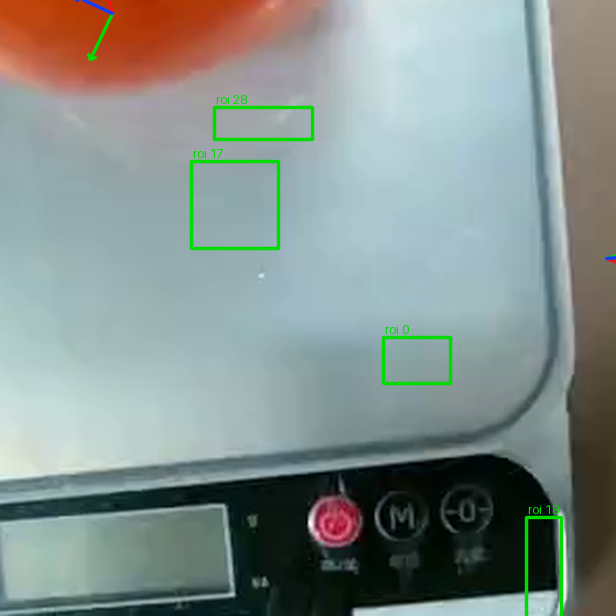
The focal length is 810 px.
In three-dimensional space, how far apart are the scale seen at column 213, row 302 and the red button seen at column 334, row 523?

57 mm

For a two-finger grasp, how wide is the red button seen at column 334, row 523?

12 mm

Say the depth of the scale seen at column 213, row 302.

158 mm

